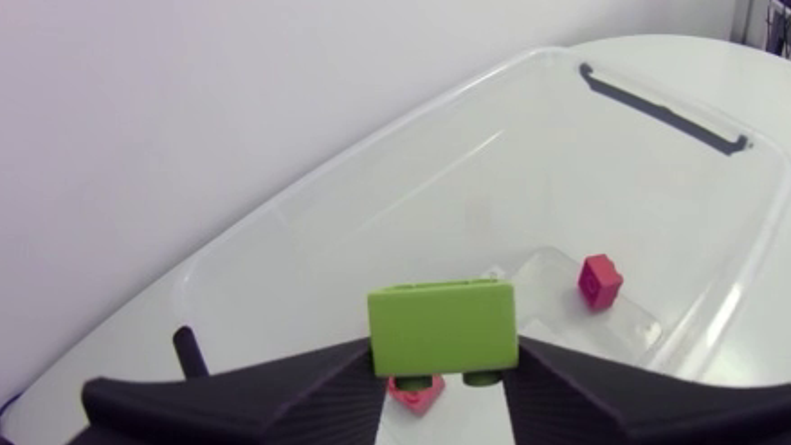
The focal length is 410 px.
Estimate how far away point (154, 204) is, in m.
0.390
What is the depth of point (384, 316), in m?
0.087
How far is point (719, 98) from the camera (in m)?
0.485
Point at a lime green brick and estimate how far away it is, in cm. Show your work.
Location: (444, 325)
Opposite edges: (371, 333), (513, 322)
Size in pixels = √((513 - 371)² + (333 - 322)²) = 142 px
Physical size ≈ 3.1 cm
Distance from the camera = focal length · physical size / size in pixels = 410 · 3.1 / 142 = 9.0 cm
